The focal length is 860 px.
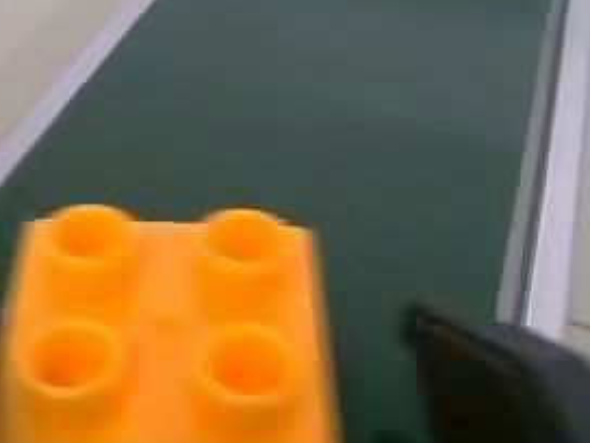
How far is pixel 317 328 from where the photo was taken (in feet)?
0.292

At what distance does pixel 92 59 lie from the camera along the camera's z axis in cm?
17.0

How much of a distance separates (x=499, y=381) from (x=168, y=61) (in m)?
0.106

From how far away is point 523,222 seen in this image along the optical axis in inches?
5.68

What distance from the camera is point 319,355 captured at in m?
0.089

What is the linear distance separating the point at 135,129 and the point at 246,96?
0.023m

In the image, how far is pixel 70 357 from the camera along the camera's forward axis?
0.082 metres

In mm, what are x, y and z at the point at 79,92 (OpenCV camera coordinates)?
(-40, -24, 161)

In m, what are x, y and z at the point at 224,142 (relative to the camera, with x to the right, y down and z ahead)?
(-0.012, -0.014, 0.152)

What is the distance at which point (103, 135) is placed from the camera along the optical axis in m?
0.151

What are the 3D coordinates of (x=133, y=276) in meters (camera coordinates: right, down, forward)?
(-0.017, 0.006, 0.092)

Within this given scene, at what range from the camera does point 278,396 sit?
7.8cm

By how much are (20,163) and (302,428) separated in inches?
3.30

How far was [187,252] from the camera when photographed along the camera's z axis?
0.314 feet

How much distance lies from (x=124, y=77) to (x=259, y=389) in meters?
0.098

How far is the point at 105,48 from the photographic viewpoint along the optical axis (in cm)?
17.3
